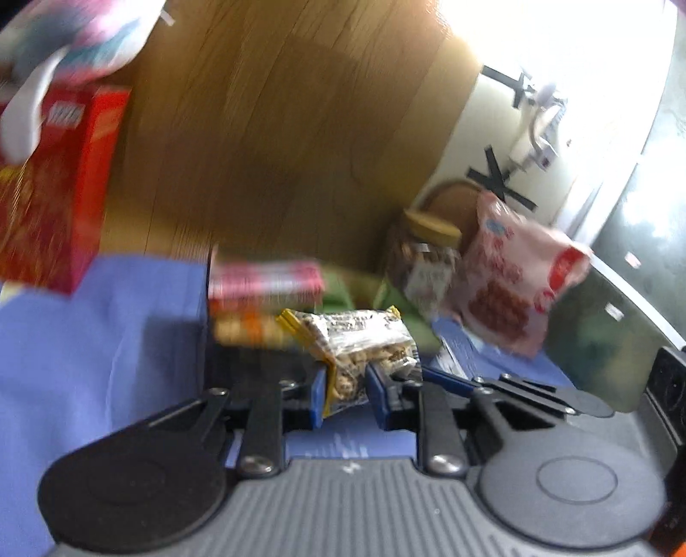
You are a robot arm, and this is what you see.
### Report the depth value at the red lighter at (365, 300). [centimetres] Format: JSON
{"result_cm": null}

